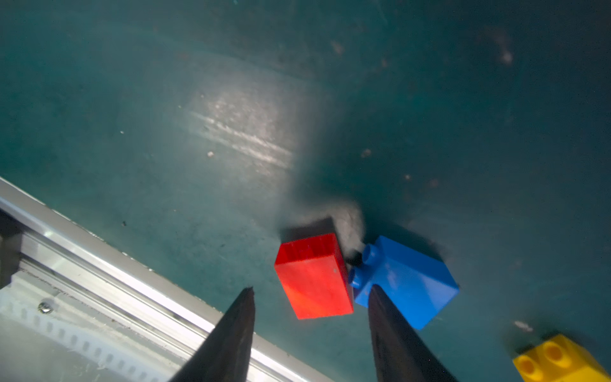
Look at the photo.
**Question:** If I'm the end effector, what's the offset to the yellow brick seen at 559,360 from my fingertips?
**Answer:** 13.6cm right / 4.5cm down / 0.2cm back

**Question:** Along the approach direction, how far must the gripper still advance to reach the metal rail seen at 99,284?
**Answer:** Roughly 4.6cm

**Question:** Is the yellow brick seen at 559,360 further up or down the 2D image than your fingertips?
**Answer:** Down

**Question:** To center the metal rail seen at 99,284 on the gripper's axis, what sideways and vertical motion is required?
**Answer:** 14.9cm left / 4.7cm down

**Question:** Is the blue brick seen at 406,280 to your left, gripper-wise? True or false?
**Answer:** False

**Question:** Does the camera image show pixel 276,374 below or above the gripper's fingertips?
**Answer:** Below

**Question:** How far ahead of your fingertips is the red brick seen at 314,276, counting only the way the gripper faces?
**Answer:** Roughly 1.4cm

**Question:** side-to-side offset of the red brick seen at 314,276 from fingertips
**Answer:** 0.5cm right

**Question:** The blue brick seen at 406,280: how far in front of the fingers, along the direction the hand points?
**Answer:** Roughly 0.8cm

